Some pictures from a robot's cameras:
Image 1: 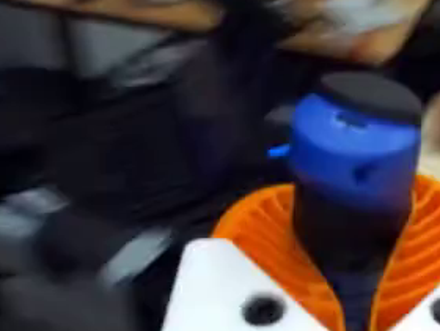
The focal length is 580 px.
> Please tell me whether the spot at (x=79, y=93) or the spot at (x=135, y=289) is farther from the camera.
The spot at (x=79, y=93)
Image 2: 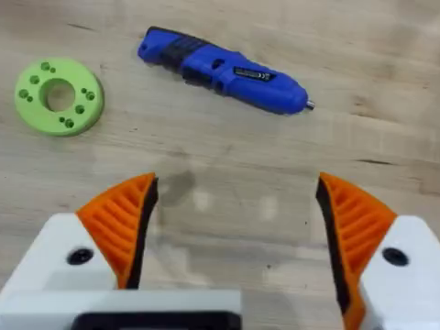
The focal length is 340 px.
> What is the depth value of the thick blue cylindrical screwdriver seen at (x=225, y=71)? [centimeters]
Roughly 37.0 centimetres
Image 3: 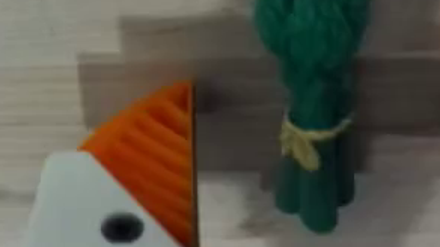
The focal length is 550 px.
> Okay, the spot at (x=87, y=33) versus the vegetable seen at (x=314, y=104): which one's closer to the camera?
The spot at (x=87, y=33)
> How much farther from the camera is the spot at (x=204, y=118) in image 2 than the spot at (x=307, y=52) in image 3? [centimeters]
27.0 centimetres
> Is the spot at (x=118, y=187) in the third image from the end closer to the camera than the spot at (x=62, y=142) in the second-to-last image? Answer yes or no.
No
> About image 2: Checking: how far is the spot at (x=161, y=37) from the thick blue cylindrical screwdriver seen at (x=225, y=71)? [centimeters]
Roughly 8.1 centimetres
